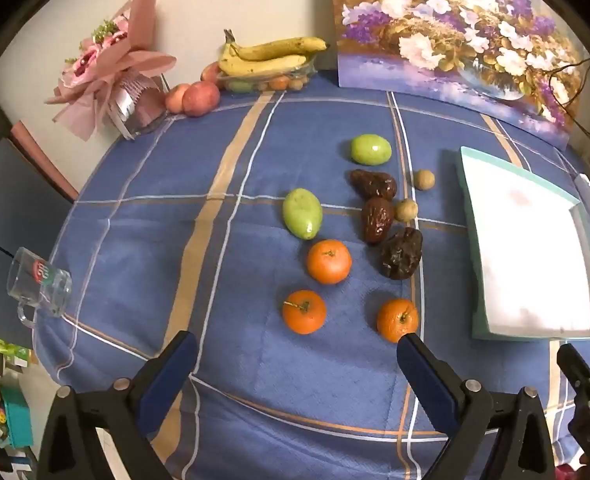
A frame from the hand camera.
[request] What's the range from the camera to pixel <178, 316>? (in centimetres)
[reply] 21cm
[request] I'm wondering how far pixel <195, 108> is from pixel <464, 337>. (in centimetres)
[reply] 52cm
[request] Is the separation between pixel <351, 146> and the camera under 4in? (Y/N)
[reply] N
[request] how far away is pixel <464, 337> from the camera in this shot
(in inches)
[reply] 7in
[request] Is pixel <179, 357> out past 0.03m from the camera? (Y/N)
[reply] Y
